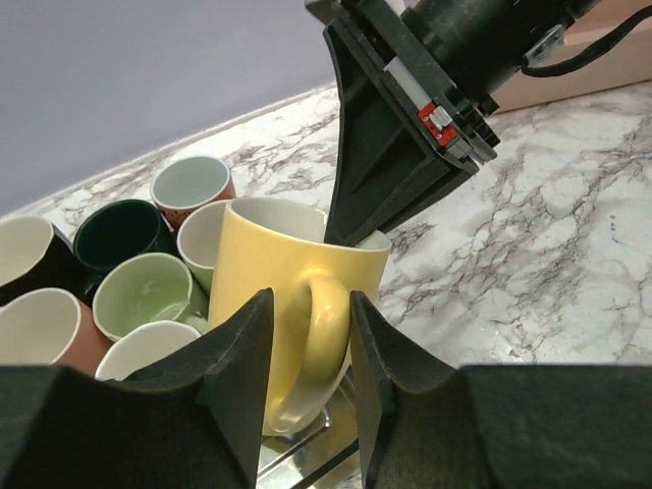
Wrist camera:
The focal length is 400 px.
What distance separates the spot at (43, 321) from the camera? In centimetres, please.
34.1 cm
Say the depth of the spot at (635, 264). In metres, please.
0.427 m
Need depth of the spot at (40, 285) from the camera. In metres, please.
0.354 m
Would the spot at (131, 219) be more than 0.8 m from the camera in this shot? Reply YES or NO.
NO
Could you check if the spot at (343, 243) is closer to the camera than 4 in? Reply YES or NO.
NO
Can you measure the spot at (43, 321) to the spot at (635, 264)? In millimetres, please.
586 mm
